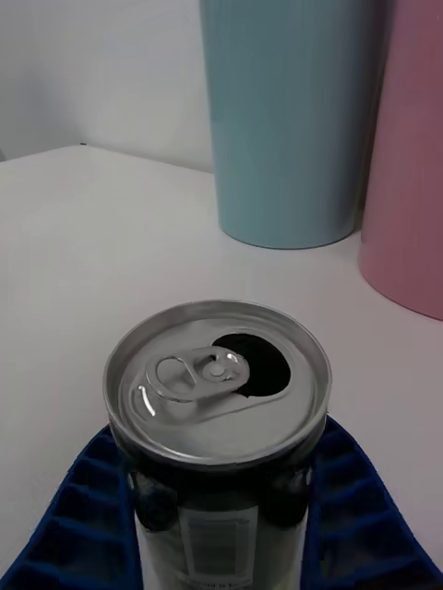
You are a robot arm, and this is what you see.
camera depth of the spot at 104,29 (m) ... 0.588
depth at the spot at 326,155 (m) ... 0.295
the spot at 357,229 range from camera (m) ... 0.371
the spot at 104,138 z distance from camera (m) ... 0.738
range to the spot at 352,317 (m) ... 0.258
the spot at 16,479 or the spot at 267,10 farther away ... spot at 267,10
